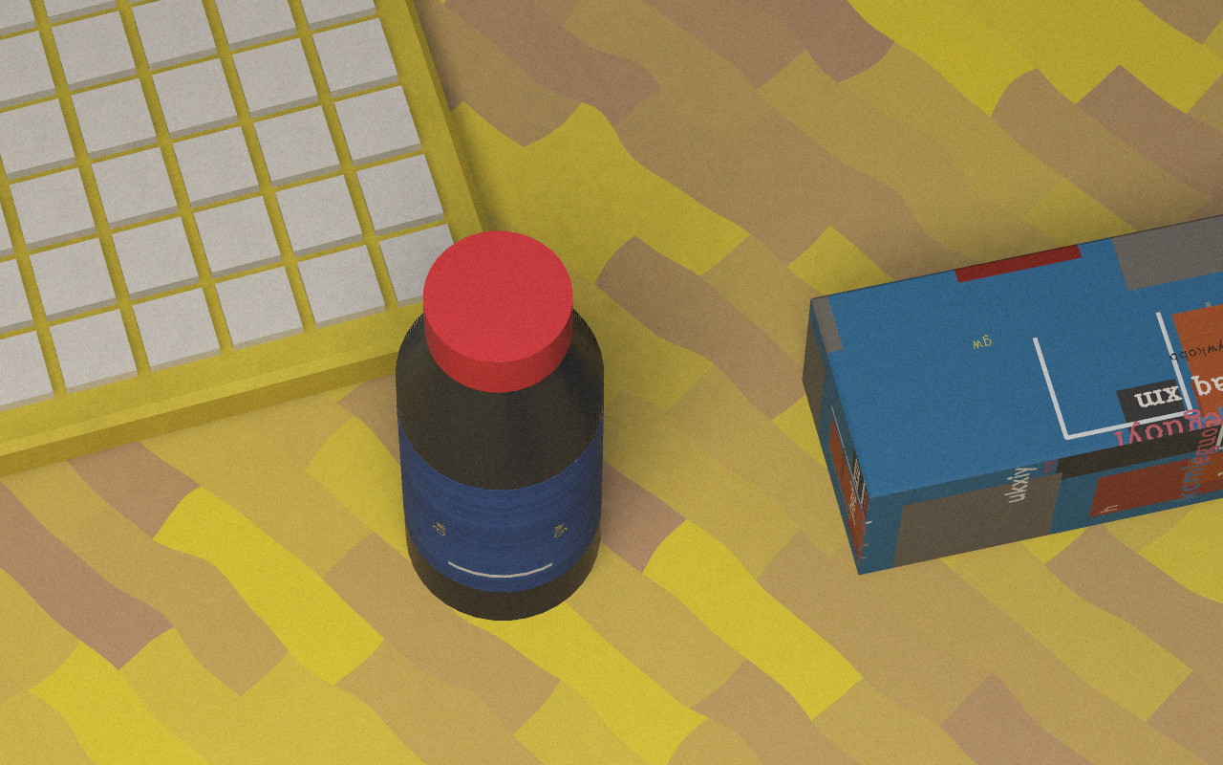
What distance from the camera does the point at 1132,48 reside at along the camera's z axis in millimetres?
1052

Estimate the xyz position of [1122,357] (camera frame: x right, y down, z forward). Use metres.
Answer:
(0.110, -0.005, 0.969)

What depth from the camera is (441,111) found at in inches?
40.39

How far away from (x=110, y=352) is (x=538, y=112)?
0.120 metres

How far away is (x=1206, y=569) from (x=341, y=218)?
0.208 meters

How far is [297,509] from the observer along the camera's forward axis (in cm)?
99.4

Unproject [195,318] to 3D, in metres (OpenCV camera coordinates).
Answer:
(-0.093, -0.014, 0.997)

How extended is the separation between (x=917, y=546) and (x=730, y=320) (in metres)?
0.074

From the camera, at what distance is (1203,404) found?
3.162 ft

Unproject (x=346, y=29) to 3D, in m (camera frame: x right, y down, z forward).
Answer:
(-0.061, -0.081, 1.032)

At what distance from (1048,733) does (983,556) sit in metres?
0.044

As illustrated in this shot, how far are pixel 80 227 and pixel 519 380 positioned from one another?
0.503 ft

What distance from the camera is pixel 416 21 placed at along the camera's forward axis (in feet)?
3.406

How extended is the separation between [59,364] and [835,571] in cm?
17.8

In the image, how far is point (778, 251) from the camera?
1.026 meters

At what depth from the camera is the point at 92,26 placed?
1.032m

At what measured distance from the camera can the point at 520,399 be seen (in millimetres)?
904

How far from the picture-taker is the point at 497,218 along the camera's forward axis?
3.376 ft
